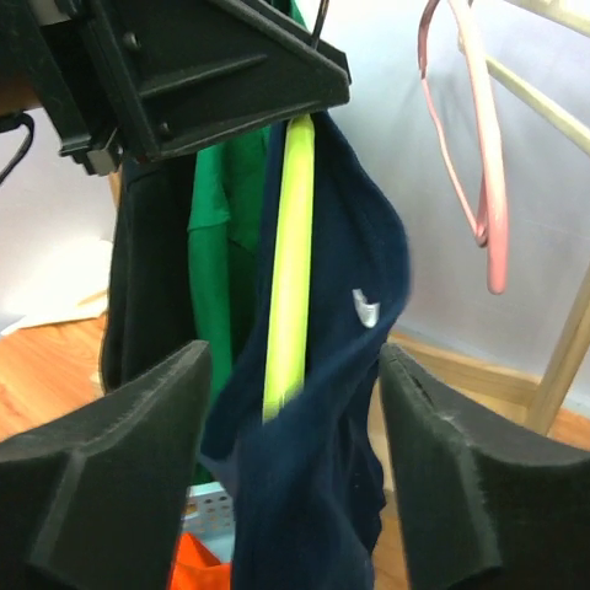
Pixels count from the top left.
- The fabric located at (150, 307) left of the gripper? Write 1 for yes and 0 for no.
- 1
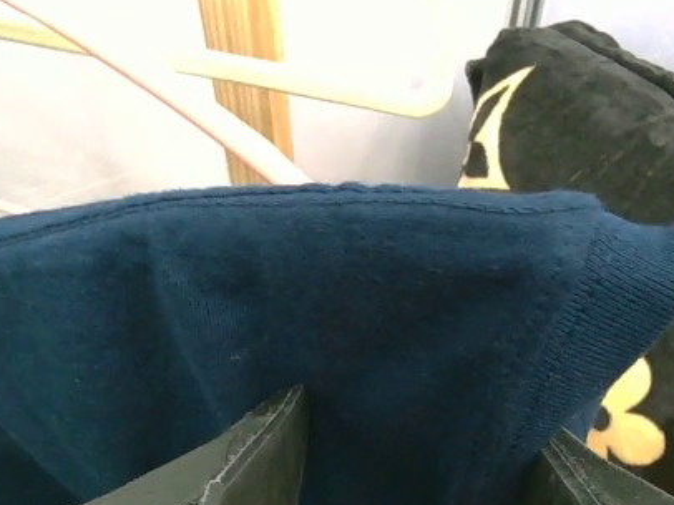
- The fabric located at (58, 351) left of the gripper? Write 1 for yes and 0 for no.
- 1
